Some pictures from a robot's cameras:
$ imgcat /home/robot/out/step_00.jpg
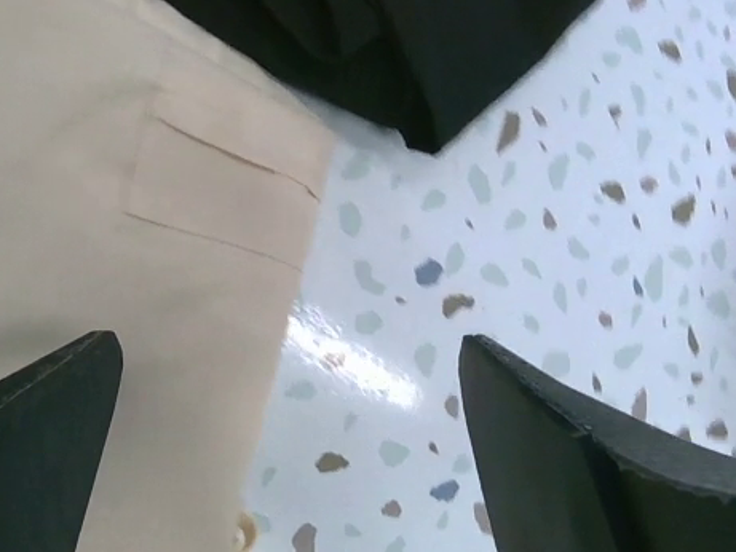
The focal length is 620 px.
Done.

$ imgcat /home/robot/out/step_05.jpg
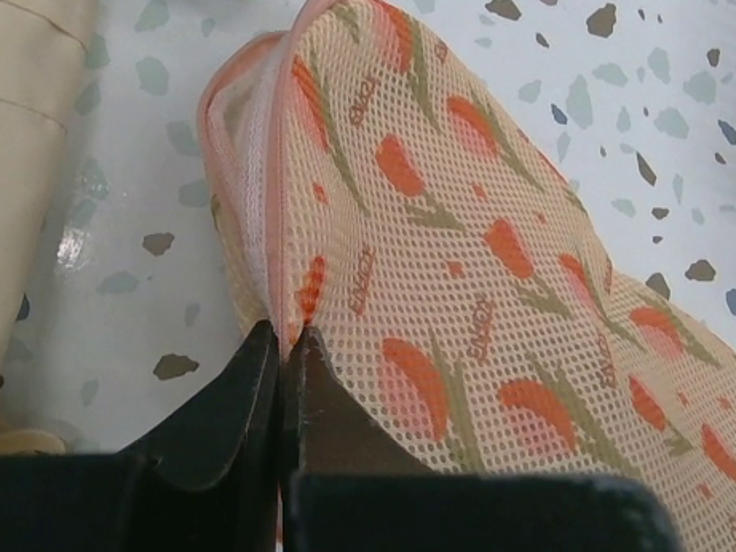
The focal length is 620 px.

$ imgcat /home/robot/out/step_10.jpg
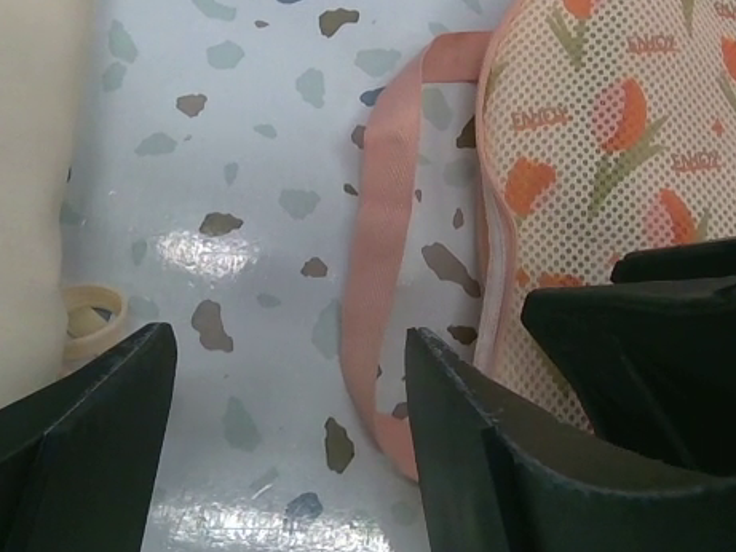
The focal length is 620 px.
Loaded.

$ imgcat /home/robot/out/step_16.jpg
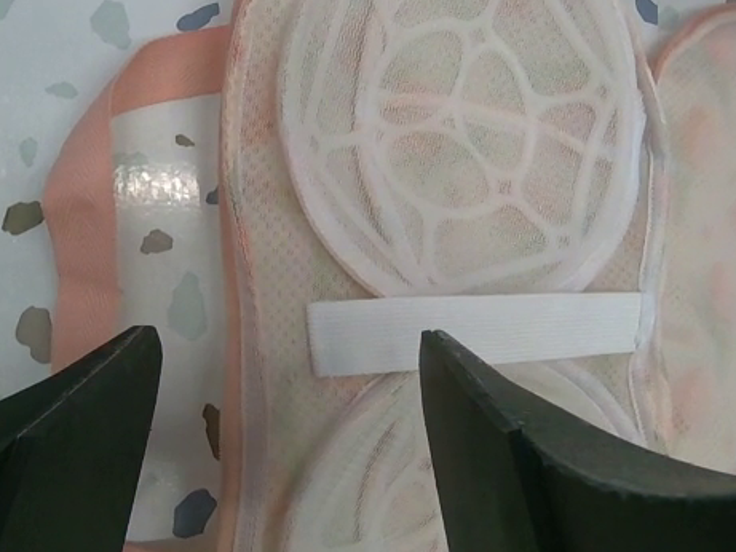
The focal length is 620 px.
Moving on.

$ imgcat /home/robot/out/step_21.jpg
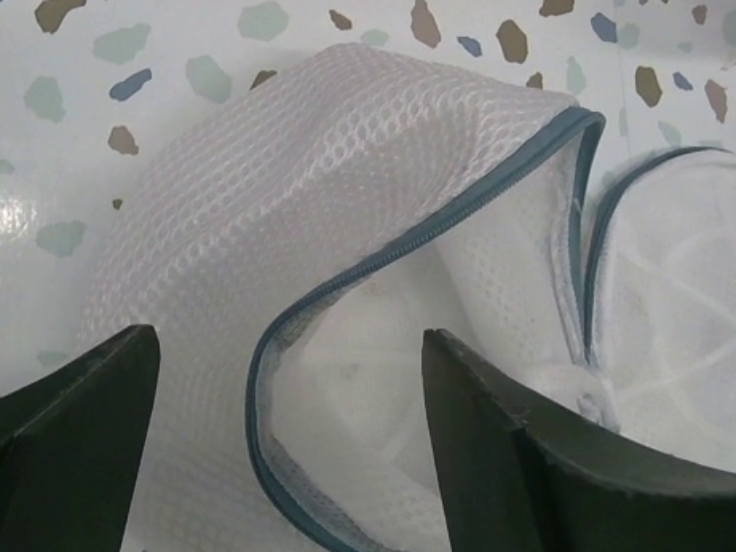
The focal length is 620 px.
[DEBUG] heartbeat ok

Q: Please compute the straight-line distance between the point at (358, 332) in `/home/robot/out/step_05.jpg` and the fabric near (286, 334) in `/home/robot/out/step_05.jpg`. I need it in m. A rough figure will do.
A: Around 0.04 m.
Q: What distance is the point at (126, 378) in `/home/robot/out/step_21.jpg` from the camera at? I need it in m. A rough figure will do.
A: Roughly 0.12 m.
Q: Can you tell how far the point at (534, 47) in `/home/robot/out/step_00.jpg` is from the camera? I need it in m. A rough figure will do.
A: Its depth is about 0.29 m.
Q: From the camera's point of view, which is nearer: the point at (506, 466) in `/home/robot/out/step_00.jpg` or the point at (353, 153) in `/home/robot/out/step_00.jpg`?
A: The point at (506, 466) in `/home/robot/out/step_00.jpg` sits closer.
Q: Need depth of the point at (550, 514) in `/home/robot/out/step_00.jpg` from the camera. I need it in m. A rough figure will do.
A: Somewhere near 0.10 m.
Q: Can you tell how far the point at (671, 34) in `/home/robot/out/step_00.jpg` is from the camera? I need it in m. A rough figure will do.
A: About 0.39 m.
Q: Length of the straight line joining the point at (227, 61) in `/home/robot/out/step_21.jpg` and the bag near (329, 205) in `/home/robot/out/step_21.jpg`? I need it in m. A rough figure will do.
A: I'd say 0.07 m.
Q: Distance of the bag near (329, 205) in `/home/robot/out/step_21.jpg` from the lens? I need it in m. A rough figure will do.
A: Depth: 0.19 m.
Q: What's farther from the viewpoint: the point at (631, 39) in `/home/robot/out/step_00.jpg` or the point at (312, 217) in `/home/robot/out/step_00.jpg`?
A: The point at (631, 39) in `/home/robot/out/step_00.jpg` is deeper.
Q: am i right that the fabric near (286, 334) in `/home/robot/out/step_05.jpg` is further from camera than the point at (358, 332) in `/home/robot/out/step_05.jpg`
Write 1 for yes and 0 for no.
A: 0
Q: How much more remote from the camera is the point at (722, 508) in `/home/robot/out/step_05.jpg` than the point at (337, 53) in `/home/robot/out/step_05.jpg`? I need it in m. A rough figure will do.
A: My estimate is 0.05 m.
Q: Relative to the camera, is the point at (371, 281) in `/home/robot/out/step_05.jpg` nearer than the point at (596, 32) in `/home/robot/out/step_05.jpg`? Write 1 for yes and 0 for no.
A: 1
